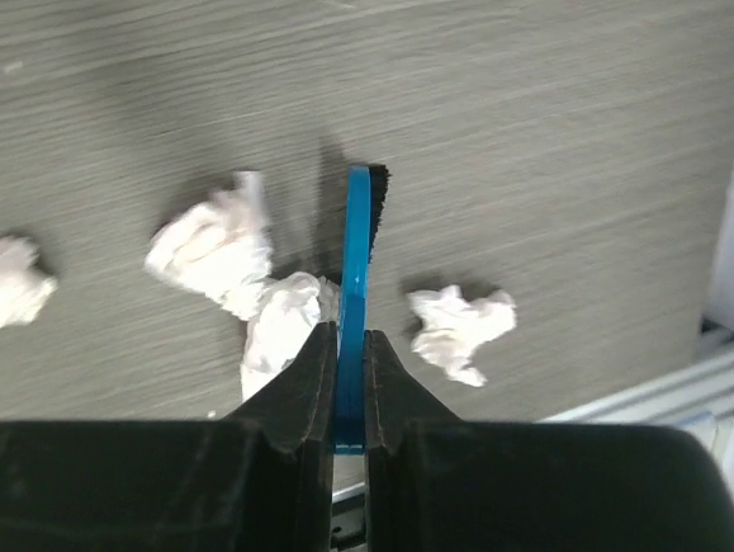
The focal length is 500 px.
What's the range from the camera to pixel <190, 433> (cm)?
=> 3.4
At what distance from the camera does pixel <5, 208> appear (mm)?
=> 208
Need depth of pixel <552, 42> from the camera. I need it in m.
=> 0.244
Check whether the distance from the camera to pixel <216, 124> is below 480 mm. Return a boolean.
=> true
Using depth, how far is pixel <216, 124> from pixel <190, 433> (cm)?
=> 20.6
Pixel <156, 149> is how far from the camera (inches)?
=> 8.5
